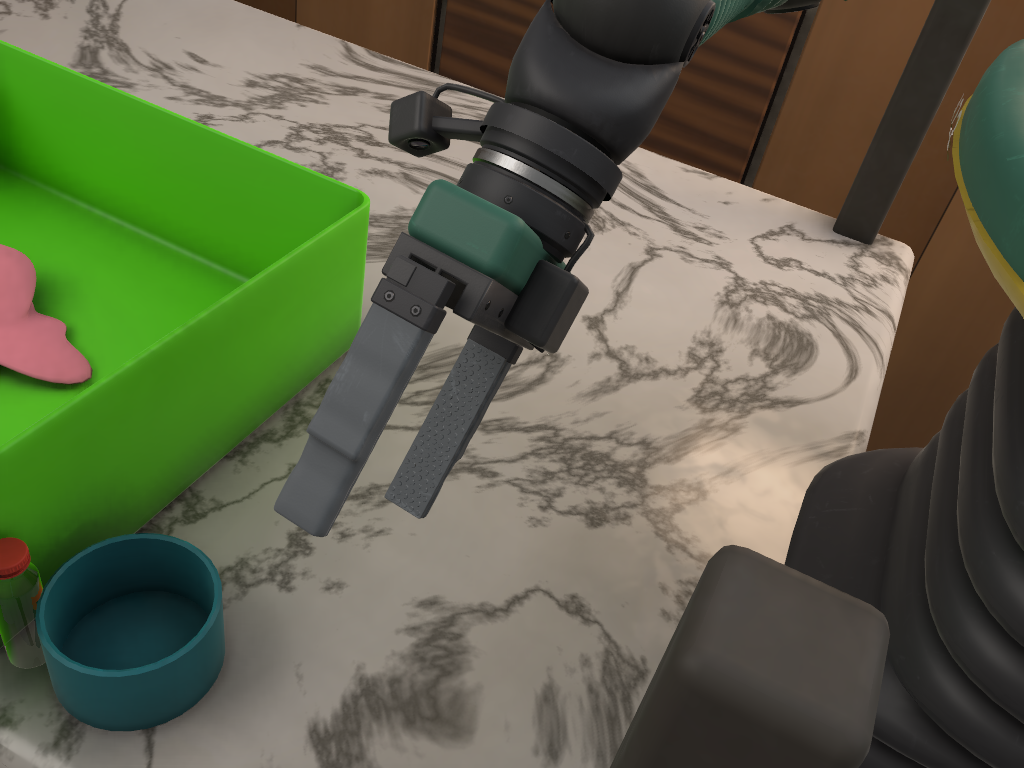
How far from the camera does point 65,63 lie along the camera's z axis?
1114 mm

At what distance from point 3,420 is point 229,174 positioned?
0.870 feet

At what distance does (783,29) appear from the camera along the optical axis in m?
1.378

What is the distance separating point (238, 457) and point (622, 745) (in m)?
0.458

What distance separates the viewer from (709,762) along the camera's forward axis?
9.10 inches

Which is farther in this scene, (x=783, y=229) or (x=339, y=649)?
(x=783, y=229)

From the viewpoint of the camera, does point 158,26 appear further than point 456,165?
Yes

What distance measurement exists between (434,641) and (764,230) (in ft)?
2.298

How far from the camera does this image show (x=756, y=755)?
22.2cm

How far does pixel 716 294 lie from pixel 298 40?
0.720 metres

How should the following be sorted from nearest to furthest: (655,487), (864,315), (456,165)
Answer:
(655,487), (864,315), (456,165)

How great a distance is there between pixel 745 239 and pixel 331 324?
1.772 feet

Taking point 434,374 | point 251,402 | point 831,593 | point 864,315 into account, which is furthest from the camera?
point 864,315

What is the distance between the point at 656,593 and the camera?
2.120ft

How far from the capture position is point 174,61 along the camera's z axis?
1168 millimetres

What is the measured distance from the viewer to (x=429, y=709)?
55.1cm

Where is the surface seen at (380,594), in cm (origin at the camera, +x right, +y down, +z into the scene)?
(-8.7, 13.9, 60.7)

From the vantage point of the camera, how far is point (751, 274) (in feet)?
3.294

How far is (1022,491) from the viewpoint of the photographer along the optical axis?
1.601 ft

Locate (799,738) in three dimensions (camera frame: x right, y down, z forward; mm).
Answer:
(67, 82, 213)

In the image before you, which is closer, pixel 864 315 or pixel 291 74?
pixel 864 315

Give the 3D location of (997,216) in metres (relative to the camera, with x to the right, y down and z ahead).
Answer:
(0.215, -0.074, 0.407)

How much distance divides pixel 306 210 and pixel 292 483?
42.7cm
